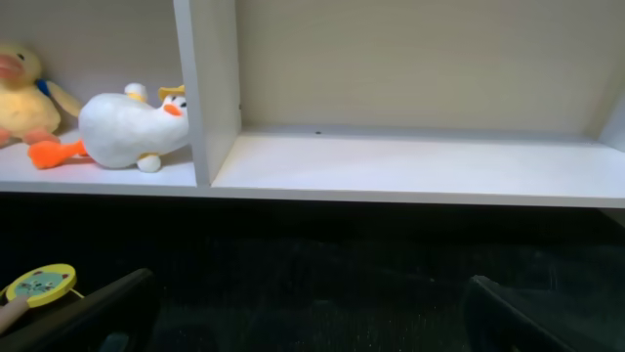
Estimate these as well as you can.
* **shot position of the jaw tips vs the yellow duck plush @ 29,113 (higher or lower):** lower
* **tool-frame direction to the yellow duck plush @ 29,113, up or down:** down
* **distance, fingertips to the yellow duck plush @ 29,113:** 449 mm
